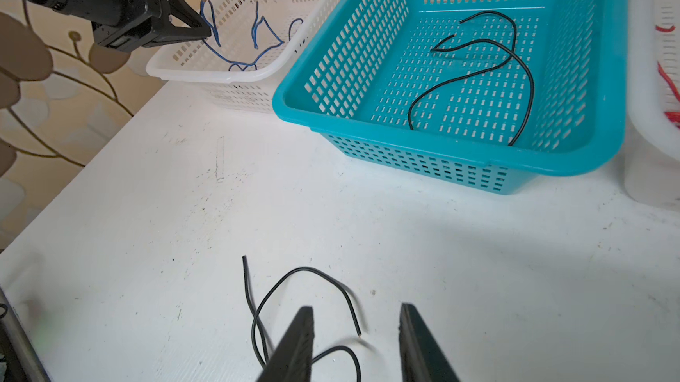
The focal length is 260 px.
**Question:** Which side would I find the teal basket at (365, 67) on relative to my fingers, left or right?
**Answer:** right

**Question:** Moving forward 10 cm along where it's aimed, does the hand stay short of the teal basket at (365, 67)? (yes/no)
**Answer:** yes

